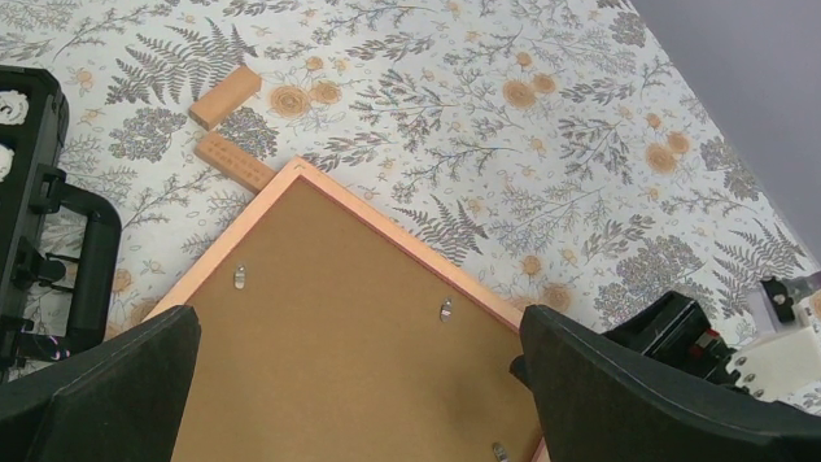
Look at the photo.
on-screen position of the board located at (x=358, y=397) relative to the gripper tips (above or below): Below
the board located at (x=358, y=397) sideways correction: Left by 0.8cm
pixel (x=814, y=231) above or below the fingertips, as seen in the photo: Above
